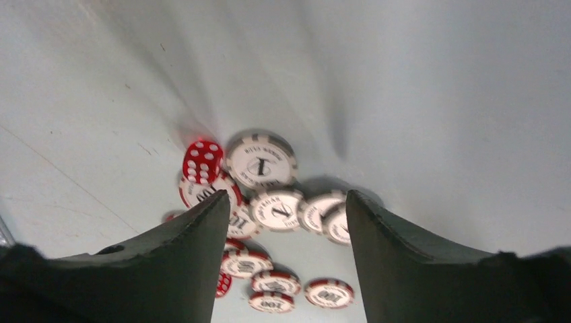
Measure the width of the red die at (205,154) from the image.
1.8 cm

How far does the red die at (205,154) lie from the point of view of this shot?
15.0 cm

